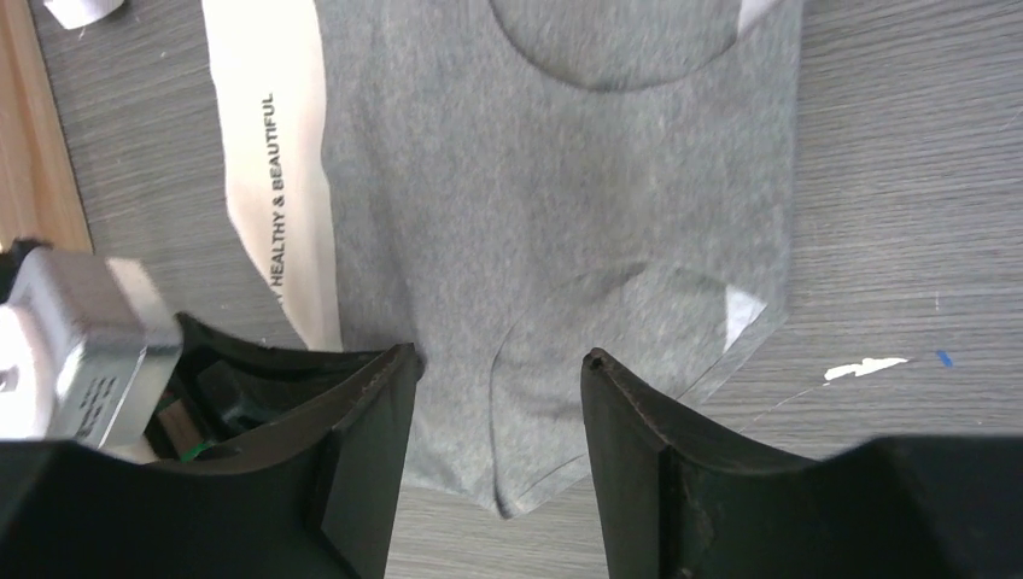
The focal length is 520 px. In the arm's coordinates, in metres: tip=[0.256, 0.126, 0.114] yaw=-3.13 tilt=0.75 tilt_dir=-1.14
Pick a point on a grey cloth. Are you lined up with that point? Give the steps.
Grey cloth: at (559, 163)
Going straight down, the gripper lands at: (575, 293)
Offset right in the image ≈ -0.008 m
Offset up in the image ≈ 0.059 m
Image right, in the arm's axes = (cos(yaw), sin(yaw)) = (cos(-3.13), sin(-3.13)) = (-1.000, -0.012)
Image up, in the arm's axes = (-sin(yaw), cos(yaw)) = (0.012, -1.000)
Move = offset right * image right + offset up * image up = -0.008 * (-1.000, -0.012) + 0.059 * (0.012, -1.000) = (0.009, -0.059) m
Target = tip + move = (0.256, 0.126) + (0.009, -0.059) = (0.265, 0.067) m
Length of the move = sqrt(0.009^2 + (-0.059)^2) = 0.060 m
Lined up (within 0.02 m)? 0.060 >= 0.02, so no
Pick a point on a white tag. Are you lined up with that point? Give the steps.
White tag: at (261, 30)
Going straight down, the gripper lands at: (575, 293)
Offset right in the image ≈ -0.167 m
Offset up in the image ≈ 0.129 m
Image right, in the arm's axes = (cos(yaw), sin(yaw)) = (cos(-3.13), sin(-3.13)) = (-1.000, -0.012)
Image up, in the arm's axes = (-sin(yaw), cos(yaw)) = (0.012, -1.000)
Move = offset right * image right + offset up * image up = -0.167 * (-1.000, -0.012) + 0.129 * (0.012, -1.000) = (0.169, -0.127) m
Target = tip + move = (0.256, 0.126) + (0.169, -0.127) = (0.425, -0.001) m
Length of the move = sqrt(0.169^2 + (-0.127)^2) = 0.211 m
Lined up (within 0.02 m)? 0.211 >= 0.02, so no
